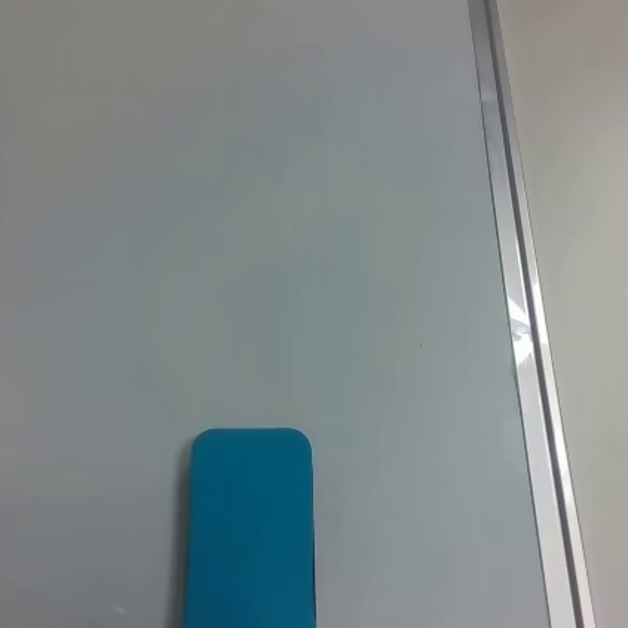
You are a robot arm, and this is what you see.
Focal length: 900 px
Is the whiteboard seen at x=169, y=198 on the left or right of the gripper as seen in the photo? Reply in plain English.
From the hand's current position, the whiteboard seen at x=169, y=198 is to the left.

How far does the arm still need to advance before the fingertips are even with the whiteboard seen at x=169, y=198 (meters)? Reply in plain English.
The gripper's remaining advance to be level with the whiteboard seen at x=169, y=198 is 0.381m.

